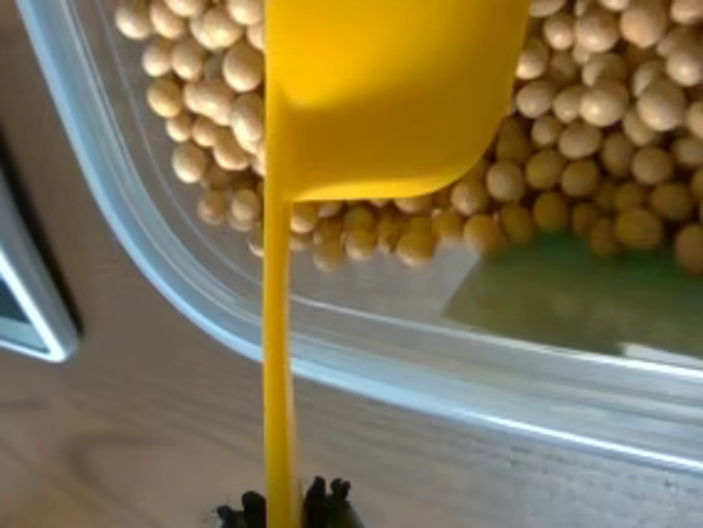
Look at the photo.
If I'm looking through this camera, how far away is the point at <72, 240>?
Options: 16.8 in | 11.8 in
11.8 in
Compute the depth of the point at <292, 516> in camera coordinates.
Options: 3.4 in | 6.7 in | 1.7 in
3.4 in
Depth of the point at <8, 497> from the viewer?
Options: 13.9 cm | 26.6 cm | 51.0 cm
51.0 cm
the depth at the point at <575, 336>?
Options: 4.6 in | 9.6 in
4.6 in
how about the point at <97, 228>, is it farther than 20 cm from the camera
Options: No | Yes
Yes
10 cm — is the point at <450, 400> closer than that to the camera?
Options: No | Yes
No
